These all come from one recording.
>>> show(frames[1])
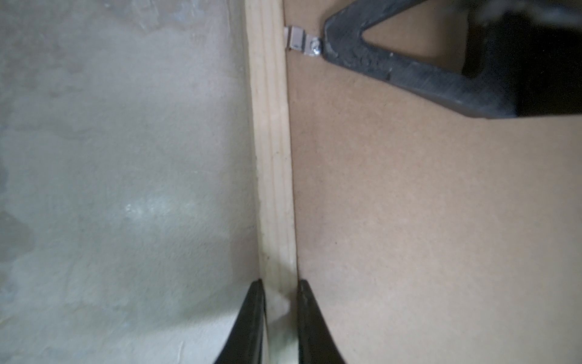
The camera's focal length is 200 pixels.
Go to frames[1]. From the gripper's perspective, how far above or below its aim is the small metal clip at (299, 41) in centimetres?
up by 9.6
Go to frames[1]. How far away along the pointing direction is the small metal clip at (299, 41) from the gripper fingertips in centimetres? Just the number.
3.6
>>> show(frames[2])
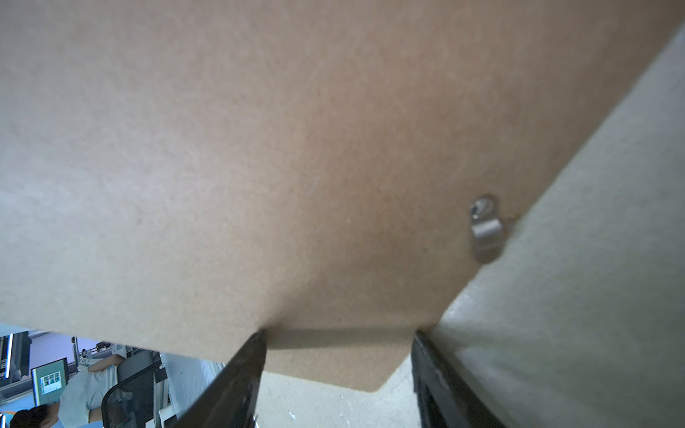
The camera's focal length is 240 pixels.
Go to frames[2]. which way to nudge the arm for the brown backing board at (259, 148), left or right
left
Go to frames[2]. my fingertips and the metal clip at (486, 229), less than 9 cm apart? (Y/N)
Y
